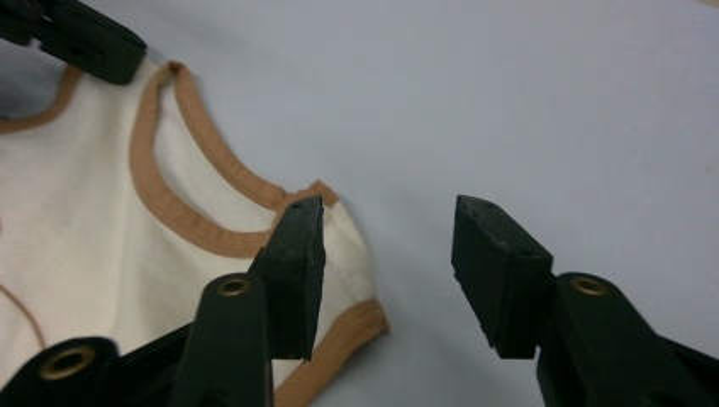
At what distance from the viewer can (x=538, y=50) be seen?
0.21 meters

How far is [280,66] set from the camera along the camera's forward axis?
0.688ft

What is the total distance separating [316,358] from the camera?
11.2 centimetres

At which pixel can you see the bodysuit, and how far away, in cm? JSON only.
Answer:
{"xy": [77, 221], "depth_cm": 16.6}

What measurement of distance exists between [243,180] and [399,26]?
135 mm

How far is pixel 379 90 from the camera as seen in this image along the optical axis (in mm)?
198

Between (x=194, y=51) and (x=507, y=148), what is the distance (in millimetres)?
186

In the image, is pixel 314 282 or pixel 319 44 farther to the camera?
pixel 319 44

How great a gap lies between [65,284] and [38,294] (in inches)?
0.41

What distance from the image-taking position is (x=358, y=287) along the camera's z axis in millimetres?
146

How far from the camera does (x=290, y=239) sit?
8.0 cm

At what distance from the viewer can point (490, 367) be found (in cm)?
13.2

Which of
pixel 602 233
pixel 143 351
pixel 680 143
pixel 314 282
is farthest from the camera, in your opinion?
pixel 680 143

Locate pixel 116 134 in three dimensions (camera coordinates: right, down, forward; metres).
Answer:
(-0.126, -0.035, 0.189)

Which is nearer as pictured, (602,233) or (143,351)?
(143,351)

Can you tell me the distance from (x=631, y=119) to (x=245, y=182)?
0.631 feet

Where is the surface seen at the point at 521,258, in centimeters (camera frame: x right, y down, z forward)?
(3.1, 1.0, 6.9)

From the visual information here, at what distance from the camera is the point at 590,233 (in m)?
0.15
